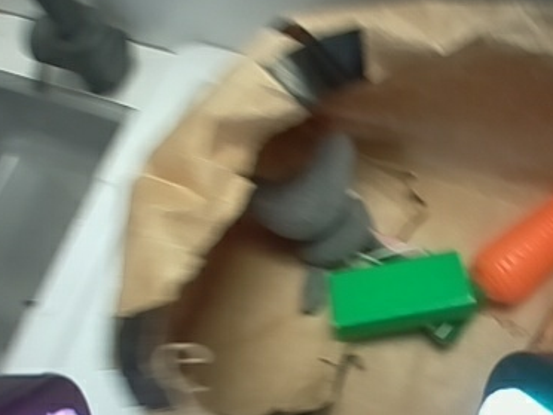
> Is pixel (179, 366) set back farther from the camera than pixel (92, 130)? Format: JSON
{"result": false}
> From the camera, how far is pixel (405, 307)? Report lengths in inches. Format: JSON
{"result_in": 8.2}
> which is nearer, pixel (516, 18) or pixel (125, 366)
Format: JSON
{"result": "pixel (125, 366)"}
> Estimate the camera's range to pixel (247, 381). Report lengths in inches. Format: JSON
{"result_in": 9.1}
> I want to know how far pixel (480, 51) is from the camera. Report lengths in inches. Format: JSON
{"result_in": 7.5}
